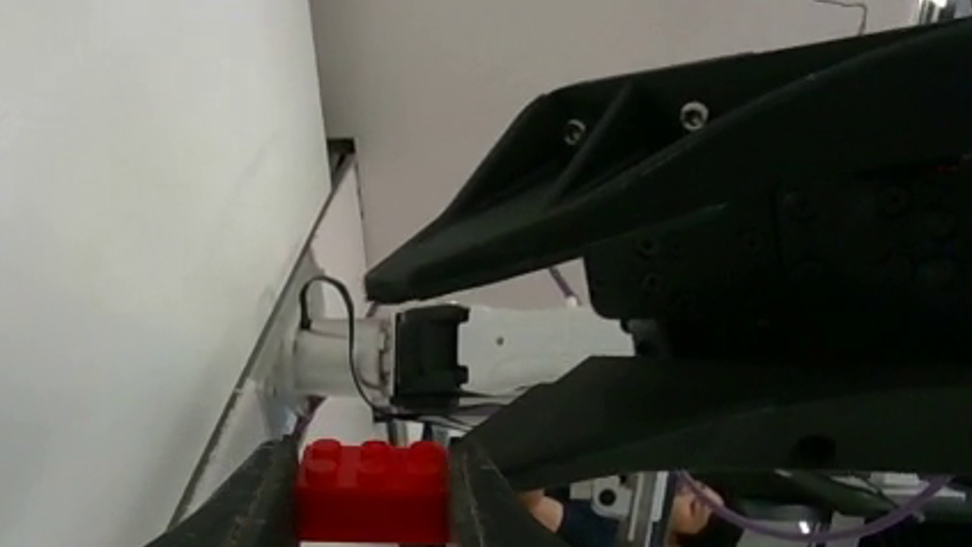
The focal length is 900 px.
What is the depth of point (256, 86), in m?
0.668
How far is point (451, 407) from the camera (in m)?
0.700
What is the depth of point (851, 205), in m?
0.186
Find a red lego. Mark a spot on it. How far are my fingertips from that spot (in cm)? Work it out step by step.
Where the fingertips would meet: at (372, 462), depth: about 14.9 cm
Red lego: at (371, 492), depth: about 13.7 cm
Forward = object depth - fingertip depth = 13.7 - 14.9 = -1.2 cm
Right of the fingertips: about 0.0 cm
Down from the fingertips: about 0.3 cm
Straight-line distance = sqrt(forward^2 + right^2 + down^2) = sqrt((-1.2)^2 + 0.0^2 + 0.3^2) = 1.2 cm
